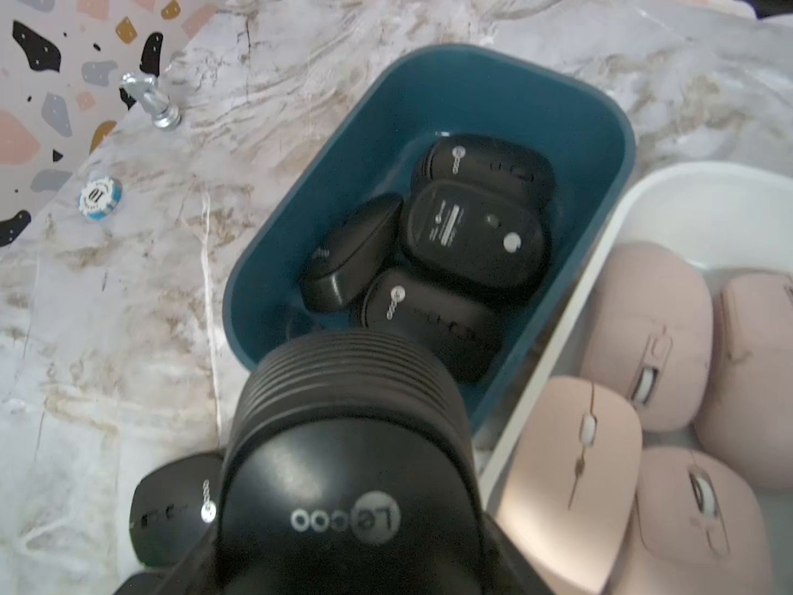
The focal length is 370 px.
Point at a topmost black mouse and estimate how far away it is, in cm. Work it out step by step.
Position in the image: (487, 162)
Endpoints: (422, 157), (555, 181)
Apparent span = √((555 - 422)² + (181 - 157)²) = 135 px
Actual span ≈ 9.4 cm
Depth = focal length × actual span / apparent span = 370 × 9.4 / 135 = 25.8 cm
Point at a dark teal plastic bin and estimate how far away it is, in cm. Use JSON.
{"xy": [447, 89], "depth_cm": 26.1}
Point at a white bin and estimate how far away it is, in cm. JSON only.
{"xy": [734, 216], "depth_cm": 20.1}
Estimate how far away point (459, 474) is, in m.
0.074
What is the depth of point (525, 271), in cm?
22.2
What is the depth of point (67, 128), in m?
0.411
